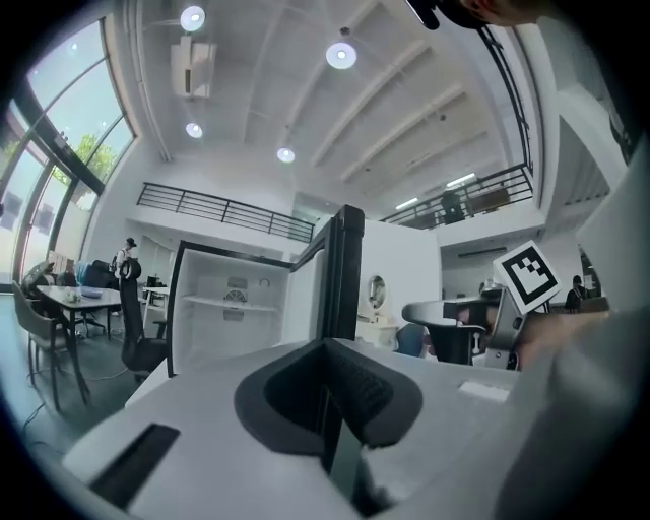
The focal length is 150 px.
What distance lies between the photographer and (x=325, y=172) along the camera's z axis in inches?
237.41

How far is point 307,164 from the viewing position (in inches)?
221.64

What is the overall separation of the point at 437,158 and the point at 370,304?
18.971ft

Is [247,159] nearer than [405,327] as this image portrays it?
No

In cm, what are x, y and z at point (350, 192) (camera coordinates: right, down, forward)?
(121.8, -312.6, 656.6)

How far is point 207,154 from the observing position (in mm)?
3830

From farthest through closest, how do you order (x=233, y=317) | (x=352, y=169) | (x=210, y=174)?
(x=352, y=169) → (x=210, y=174) → (x=233, y=317)

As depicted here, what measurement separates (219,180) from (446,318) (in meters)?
5.918

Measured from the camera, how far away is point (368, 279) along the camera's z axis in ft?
8.809

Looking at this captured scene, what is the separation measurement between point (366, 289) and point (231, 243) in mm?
4108

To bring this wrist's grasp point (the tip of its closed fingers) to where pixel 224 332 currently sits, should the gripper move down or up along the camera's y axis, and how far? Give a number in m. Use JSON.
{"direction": "down", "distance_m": 0.263}

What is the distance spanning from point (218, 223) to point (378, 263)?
4.475 metres

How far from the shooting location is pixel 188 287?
0.439 metres

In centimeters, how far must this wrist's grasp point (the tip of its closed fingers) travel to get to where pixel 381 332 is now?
206.0

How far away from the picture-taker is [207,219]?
3.847 m

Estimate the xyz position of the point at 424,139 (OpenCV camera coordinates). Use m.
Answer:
(3.312, -4.038, 3.755)

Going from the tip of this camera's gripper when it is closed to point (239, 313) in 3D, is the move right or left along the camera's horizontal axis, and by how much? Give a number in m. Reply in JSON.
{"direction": "left", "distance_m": 0.391}

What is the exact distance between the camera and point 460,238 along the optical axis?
8.458 ft

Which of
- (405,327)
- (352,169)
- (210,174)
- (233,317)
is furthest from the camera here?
(352,169)

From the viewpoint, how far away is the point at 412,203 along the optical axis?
6.108m

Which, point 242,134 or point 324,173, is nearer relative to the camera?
point 242,134

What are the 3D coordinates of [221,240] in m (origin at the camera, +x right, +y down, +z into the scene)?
(-3.053, -0.630, 4.084)

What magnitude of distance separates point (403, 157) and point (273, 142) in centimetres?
472.0

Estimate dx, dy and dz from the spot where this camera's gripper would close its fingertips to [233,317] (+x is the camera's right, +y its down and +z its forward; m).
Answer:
(-0.415, 0.199, 0.498)

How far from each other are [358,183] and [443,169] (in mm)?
3514

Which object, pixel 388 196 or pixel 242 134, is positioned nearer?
pixel 242 134

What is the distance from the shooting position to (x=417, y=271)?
1.949 meters
